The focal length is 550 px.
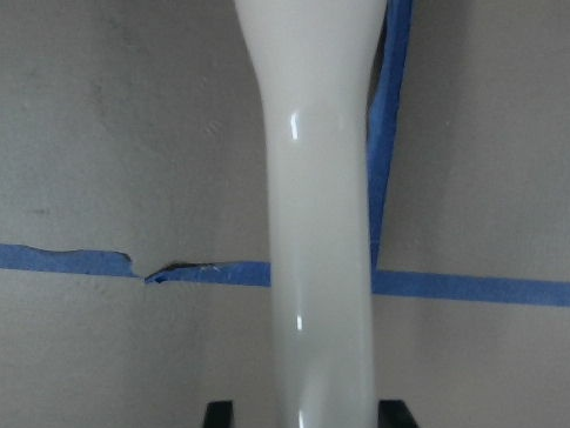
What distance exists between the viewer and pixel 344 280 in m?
0.119

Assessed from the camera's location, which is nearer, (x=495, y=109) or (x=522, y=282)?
(x=495, y=109)

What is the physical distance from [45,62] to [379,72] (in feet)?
0.349

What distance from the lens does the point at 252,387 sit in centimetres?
21.4

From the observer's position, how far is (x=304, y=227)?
0.119 meters

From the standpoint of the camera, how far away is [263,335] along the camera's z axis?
8.14 inches

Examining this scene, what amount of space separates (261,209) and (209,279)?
3.3 cm

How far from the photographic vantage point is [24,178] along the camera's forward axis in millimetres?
187

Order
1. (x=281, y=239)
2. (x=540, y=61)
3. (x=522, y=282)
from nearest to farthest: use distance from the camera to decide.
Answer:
(x=281, y=239) < (x=540, y=61) < (x=522, y=282)

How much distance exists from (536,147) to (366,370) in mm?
105

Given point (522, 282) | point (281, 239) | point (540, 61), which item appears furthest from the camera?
point (522, 282)

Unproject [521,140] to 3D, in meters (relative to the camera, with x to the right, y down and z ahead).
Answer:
(0.077, -0.024, 0.183)

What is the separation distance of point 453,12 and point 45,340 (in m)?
0.186

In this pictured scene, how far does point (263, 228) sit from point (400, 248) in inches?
1.92

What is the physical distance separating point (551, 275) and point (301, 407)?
122 mm

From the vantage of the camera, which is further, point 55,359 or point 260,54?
point 55,359

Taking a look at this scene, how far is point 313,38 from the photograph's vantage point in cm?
12.0

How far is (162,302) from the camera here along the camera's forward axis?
20.2 cm

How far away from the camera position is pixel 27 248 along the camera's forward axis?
0.195 meters

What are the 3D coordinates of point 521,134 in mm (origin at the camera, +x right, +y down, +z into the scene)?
(77, -26, 182)

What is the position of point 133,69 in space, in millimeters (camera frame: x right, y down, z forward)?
(-49, -46, 175)

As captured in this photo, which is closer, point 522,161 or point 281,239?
point 281,239

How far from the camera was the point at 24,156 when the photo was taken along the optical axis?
0.605ft
